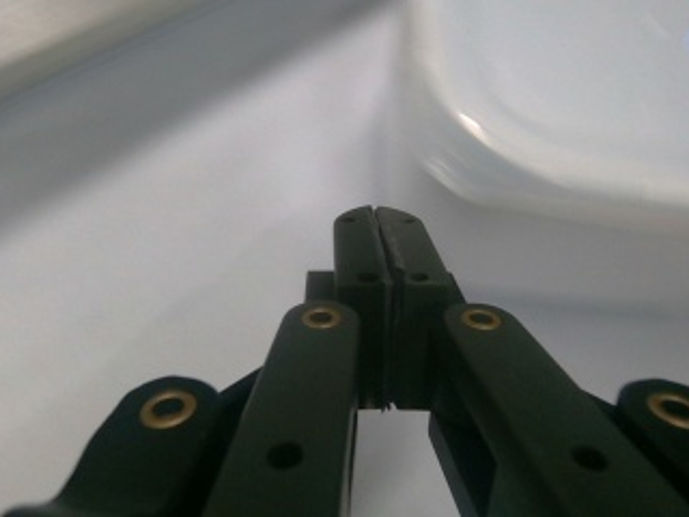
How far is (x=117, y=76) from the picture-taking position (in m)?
0.170

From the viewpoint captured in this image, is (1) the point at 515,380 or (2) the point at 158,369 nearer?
(1) the point at 515,380

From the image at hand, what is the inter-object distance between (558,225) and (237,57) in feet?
0.452

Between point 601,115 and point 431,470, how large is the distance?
0.165m

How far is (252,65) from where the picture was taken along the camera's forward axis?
183mm

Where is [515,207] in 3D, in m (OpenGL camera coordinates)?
(0.062, 0.018, -0.170)

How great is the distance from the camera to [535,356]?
6.9cm

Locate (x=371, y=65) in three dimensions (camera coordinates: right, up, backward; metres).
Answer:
(0.011, 0.079, -0.192)

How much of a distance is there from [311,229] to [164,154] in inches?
2.24

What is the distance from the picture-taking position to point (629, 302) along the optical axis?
158 millimetres

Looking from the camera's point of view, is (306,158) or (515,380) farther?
(306,158)

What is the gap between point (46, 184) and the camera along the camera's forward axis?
0.146m

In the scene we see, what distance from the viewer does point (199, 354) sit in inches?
5.10

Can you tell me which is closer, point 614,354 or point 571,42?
point 614,354

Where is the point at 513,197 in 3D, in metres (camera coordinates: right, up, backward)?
(0.062, 0.023, -0.172)

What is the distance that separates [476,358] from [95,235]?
12.2 centimetres

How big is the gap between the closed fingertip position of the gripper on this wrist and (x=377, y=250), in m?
0.015

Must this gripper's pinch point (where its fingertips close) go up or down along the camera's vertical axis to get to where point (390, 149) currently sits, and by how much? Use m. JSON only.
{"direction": "up", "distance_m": 0.042}

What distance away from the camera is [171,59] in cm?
17.8

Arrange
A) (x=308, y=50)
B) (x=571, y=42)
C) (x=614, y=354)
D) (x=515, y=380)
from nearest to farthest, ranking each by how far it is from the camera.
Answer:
(x=515, y=380) → (x=614, y=354) → (x=308, y=50) → (x=571, y=42)

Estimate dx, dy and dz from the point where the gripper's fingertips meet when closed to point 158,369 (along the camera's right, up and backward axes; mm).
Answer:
(-60, -28, -15)

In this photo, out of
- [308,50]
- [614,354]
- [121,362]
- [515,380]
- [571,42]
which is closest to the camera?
[515,380]

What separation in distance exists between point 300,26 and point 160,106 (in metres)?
0.071

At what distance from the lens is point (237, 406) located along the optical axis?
0.067 meters

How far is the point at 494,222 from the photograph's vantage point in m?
0.165

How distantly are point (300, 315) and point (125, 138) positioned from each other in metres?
0.116

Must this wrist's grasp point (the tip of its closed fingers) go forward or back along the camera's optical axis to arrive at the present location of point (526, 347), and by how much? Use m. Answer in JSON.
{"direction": "back", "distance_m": 0.041}
